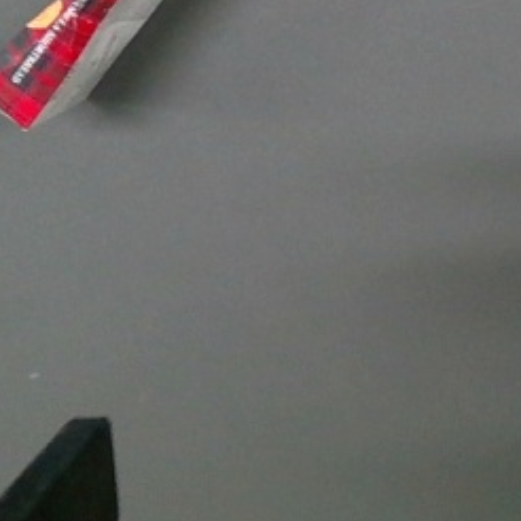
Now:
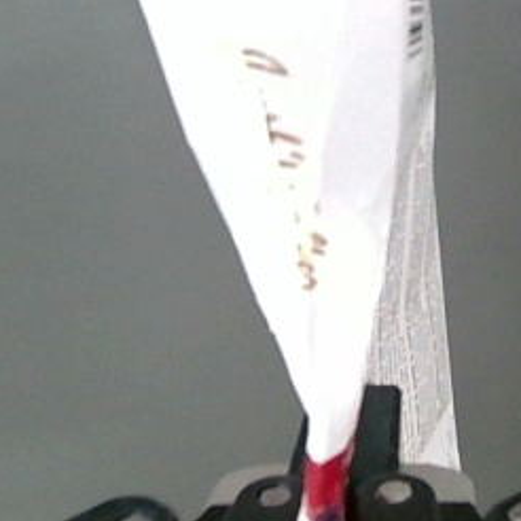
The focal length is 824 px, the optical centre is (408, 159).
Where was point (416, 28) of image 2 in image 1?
moved
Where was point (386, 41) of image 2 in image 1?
moved
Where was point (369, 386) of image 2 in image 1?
moved
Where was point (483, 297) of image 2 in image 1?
out of view
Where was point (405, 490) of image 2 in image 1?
on the gripper
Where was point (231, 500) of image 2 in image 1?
on the gripper
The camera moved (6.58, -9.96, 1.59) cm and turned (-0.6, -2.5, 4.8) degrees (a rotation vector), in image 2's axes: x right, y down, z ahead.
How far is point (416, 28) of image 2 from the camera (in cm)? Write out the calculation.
Same point in image 1: it moved, so can't triangulate
Estimated depth ≈ 14.2 cm
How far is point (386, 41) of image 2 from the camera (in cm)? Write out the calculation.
Same point in image 1: it moved, so can't triangulate
Estimated depth ≈ 12.9 cm
